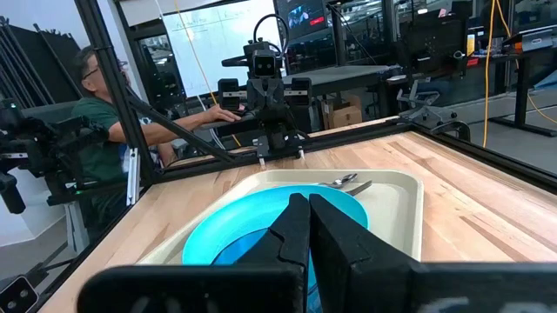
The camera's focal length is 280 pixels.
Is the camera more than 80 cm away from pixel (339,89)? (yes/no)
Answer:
yes
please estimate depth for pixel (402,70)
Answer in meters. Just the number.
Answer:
2.489
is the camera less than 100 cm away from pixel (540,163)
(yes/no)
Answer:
no
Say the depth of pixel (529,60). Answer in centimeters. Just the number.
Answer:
276.1
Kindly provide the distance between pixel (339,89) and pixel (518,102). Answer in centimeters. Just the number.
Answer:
292.9
